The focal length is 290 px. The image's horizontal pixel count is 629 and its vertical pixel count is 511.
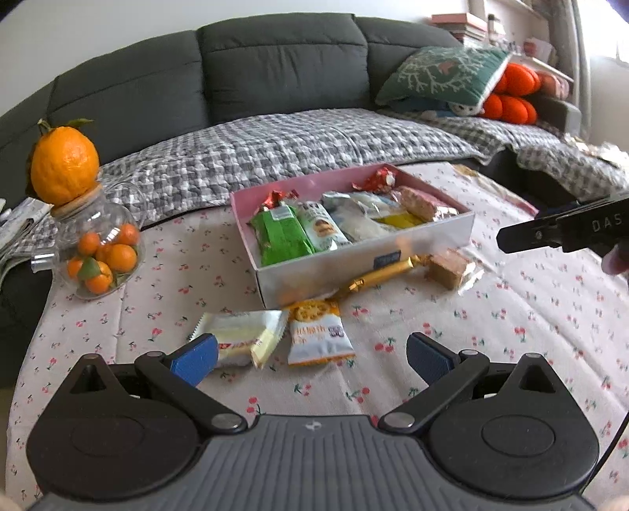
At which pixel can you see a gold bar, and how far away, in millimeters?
[381,275], 254 millimeters

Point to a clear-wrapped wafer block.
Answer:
(448, 269)

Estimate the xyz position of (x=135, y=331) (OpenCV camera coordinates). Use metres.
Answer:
(-0.183, 0.067, 0.259)

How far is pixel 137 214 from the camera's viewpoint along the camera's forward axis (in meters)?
0.397

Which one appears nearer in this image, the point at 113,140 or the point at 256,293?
the point at 256,293

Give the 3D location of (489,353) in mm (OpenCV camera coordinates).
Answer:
(144, 70, 197)

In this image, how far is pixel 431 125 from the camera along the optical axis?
0.732 m

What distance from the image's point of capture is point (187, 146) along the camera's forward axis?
23.41 inches

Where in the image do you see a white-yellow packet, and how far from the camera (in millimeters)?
(244, 338), 221 millimeters

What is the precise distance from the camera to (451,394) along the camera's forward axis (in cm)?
6.7

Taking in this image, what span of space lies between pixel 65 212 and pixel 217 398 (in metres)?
0.282

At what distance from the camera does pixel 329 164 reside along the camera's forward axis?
470mm

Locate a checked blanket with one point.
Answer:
[295,157]

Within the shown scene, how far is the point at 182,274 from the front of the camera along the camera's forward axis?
327 millimetres

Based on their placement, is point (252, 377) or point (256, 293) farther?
point (256, 293)

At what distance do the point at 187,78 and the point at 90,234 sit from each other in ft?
2.440

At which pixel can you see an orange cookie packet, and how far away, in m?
(319, 334), 0.223 m

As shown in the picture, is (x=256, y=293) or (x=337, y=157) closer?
(x=256, y=293)

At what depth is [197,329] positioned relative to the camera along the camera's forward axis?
0.811 feet

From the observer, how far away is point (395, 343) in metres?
0.221

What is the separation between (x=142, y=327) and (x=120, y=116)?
812 millimetres

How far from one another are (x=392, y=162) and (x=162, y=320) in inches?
17.90
